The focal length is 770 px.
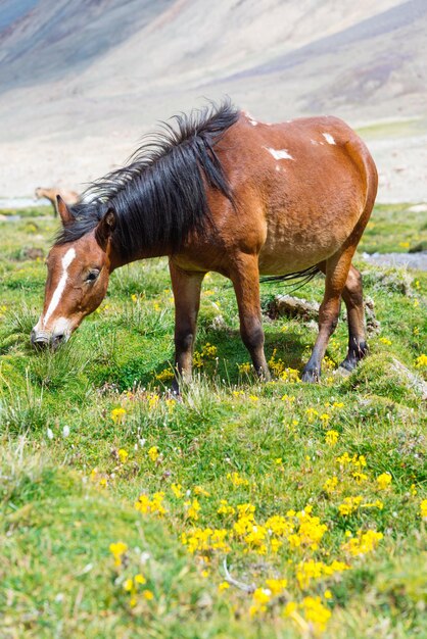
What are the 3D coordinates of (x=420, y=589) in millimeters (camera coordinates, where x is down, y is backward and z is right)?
(1331, -3797, 1019)

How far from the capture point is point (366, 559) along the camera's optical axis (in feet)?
15.3

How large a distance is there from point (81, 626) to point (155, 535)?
905 millimetres

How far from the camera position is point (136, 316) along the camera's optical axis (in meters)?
10.2

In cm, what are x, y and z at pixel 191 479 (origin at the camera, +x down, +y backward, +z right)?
(128, -620, -18)

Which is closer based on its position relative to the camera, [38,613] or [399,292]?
[38,613]

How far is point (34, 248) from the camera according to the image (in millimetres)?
19922

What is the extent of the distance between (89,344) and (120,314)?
117 cm

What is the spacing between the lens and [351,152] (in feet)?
34.1

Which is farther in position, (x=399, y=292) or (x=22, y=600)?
(x=399, y=292)

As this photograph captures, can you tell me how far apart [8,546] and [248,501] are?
2142mm

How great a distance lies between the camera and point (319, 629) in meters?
3.53

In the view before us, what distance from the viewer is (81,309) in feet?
26.2

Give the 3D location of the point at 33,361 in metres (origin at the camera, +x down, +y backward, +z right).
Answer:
(0.44, -7.98, -1.87)

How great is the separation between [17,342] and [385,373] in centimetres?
444

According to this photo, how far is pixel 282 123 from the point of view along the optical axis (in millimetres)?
9906

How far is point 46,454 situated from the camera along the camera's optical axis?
5.62 meters

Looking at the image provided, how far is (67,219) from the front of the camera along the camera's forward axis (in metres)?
8.23

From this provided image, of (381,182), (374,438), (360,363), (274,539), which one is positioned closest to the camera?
(274,539)

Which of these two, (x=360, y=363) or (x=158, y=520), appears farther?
(x=360, y=363)

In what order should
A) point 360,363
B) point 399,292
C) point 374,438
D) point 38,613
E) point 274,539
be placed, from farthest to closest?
point 399,292 > point 360,363 > point 374,438 > point 274,539 > point 38,613

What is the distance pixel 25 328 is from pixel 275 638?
22.5ft

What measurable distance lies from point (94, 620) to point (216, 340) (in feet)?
22.4
